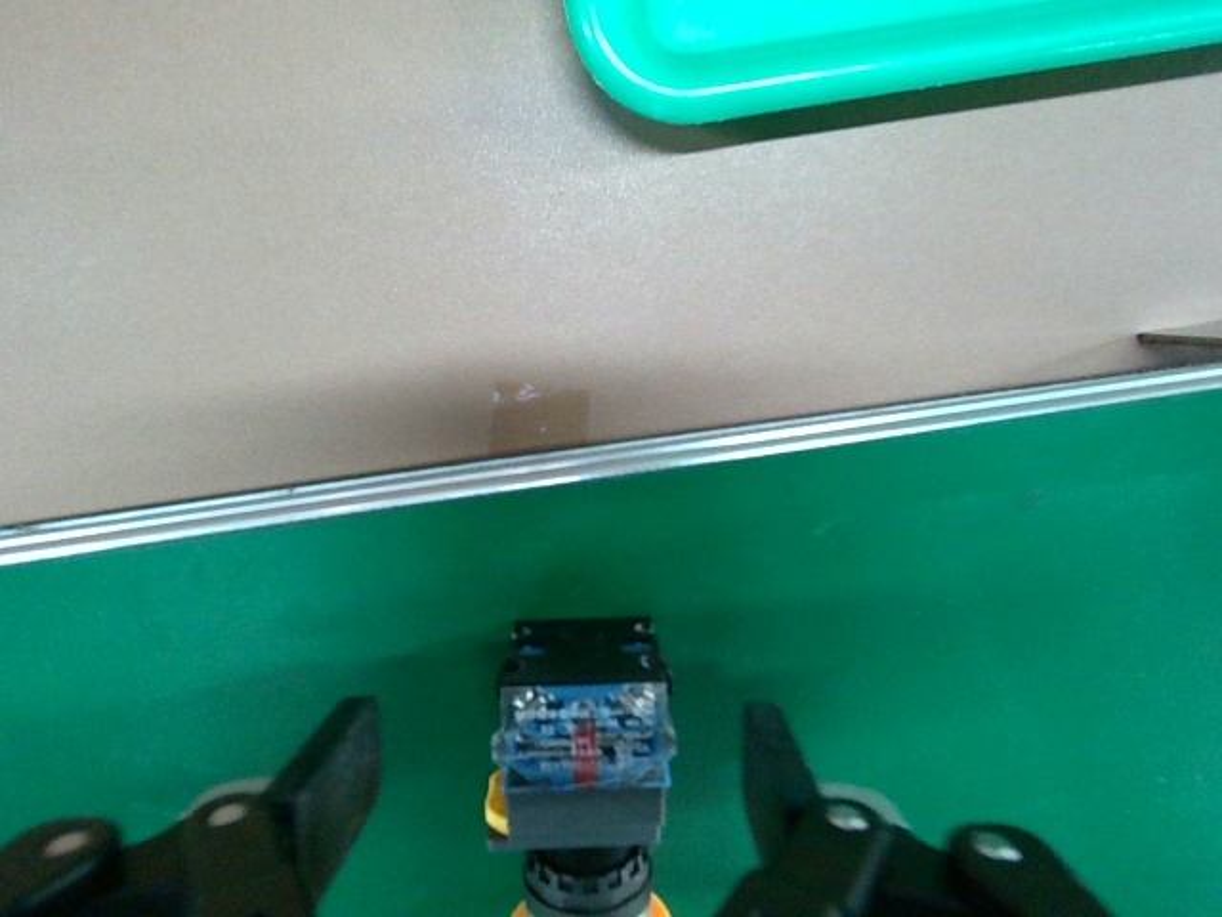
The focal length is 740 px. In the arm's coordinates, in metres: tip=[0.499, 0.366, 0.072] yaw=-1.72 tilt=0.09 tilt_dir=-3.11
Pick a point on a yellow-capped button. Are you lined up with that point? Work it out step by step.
Yellow-capped button: pixel (579, 736)
Spot straight below the gripper: (567, 730)
Offset right in the image ~ 0.004 m
Offset up in the image ~ 0.013 m
Image right, in the arm's axes = (cos(yaw), sin(yaw)) = (cos(-1.72), sin(-1.72)) = (-0.149, -0.989)
Image up, in the arm's axes = (-sin(yaw), cos(yaw)) = (0.989, -0.149)
Move = offset right * image right + offset up * image up = 0.004 * (-0.149, -0.989) + 0.013 * (0.989, -0.149) = (0.012, -0.006) m
New position = tip + move = (0.499, 0.366) + (0.012, -0.006) = (0.511, 0.360) m
Length of the move = sqrt(0.012**2 + (-0.006)**2) = 0.013 m
Lined up (within 0.02 m)? 0.013 < 0.02, so yes
